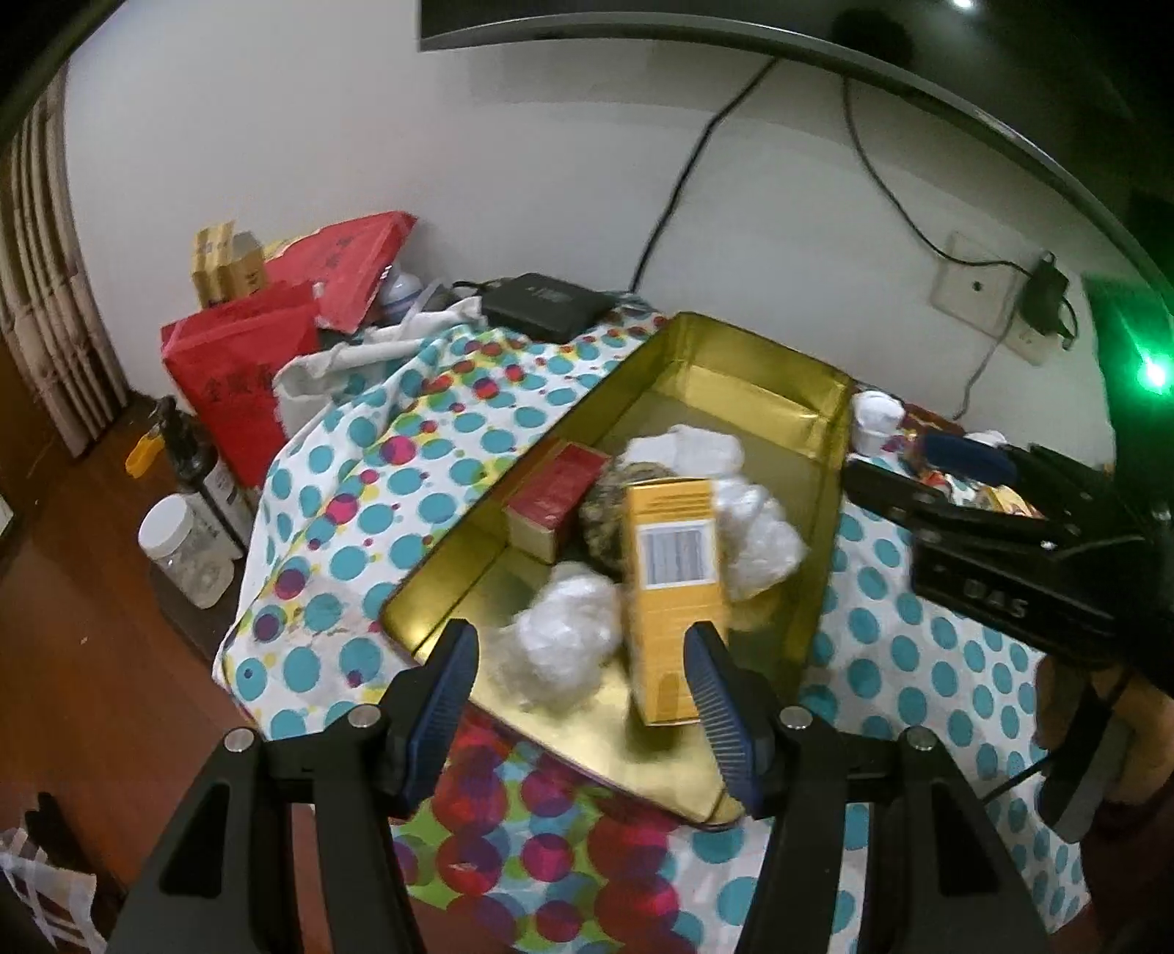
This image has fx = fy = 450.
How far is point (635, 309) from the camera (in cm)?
43.9
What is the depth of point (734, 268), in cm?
38.5
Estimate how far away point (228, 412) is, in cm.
30.9
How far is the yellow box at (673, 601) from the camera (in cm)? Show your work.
Physical size ≈ 3.3 cm
Endpoints: (628, 602), (724, 600)
Size in the image = √((724 − 628)² + (602 − 600)²) = 96 px
Depth = focal length × physical size ÷ size in the image = 450 × 3.3 ÷ 96 = 15.5 cm
